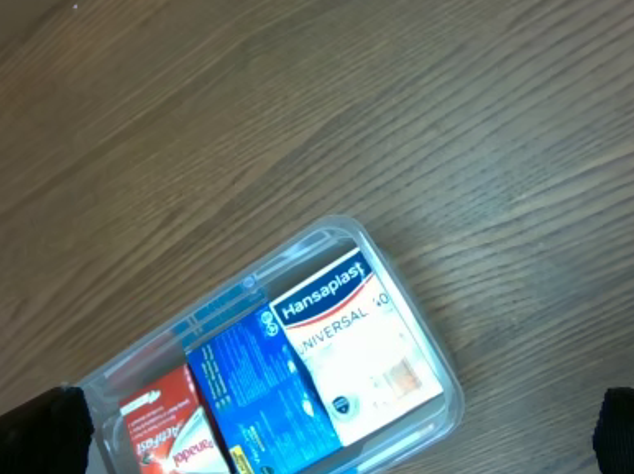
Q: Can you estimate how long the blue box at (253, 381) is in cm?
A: It's about 11 cm long.
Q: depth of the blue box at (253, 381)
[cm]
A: That's 37 cm.
